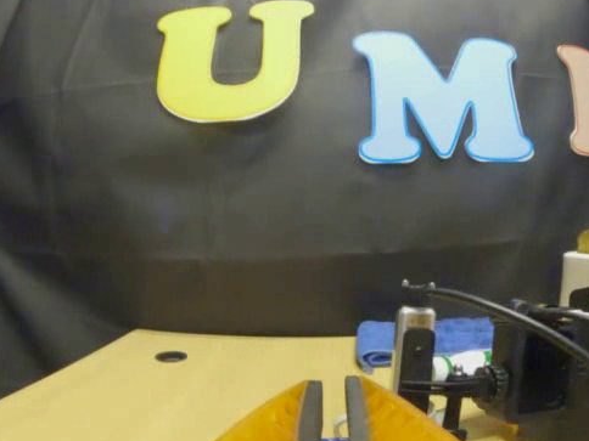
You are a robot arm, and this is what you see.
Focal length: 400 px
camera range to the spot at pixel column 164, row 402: 46.6 centimetres
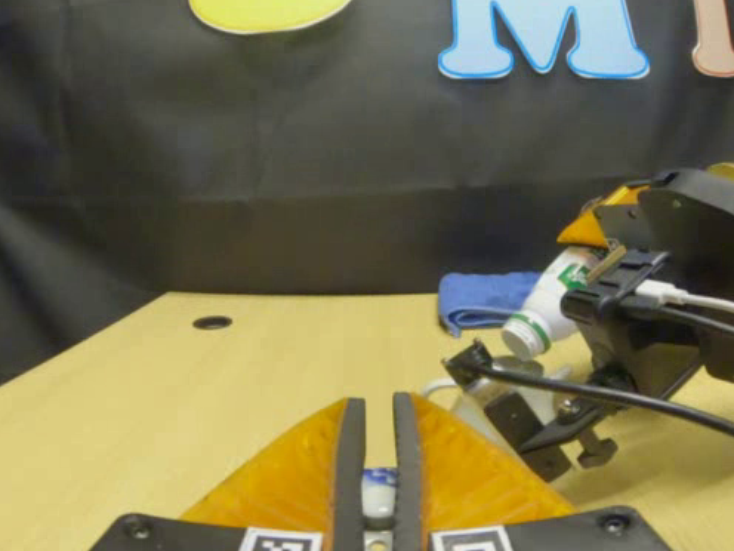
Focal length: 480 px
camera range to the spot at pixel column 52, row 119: 68.8 centimetres
